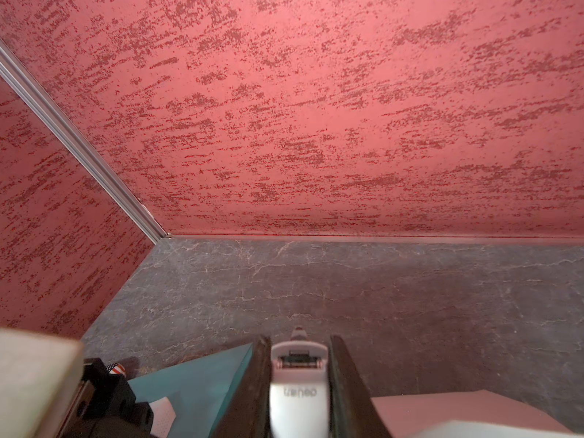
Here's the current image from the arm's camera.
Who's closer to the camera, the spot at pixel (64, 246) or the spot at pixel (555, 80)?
The spot at pixel (555, 80)
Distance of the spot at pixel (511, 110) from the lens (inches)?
12.0 inches
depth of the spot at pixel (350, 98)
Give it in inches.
13.8 inches
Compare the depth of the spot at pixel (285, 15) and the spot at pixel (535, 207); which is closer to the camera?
The spot at pixel (285, 15)
